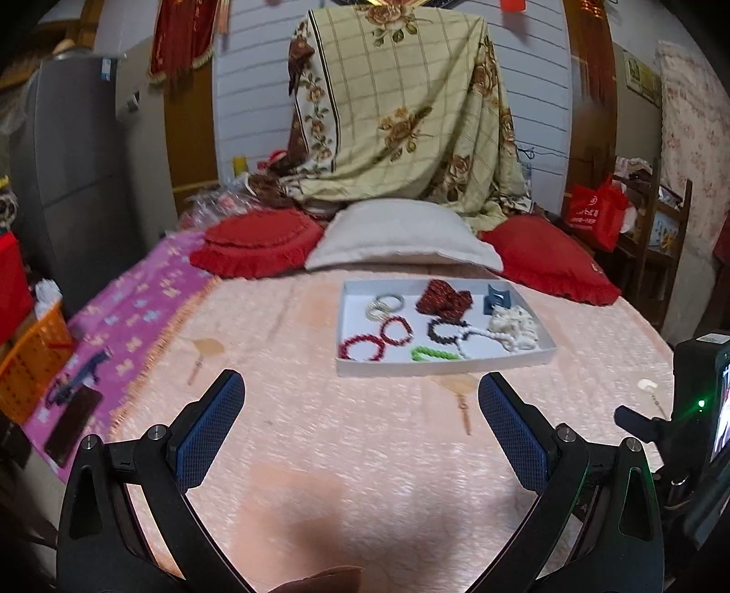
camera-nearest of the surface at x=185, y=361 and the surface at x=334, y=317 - the surface at x=185, y=361
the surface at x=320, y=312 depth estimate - 490 mm
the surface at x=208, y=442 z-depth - 74 mm
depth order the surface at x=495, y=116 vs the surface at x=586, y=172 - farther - the surface at x=586, y=172
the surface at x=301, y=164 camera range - 1064 mm
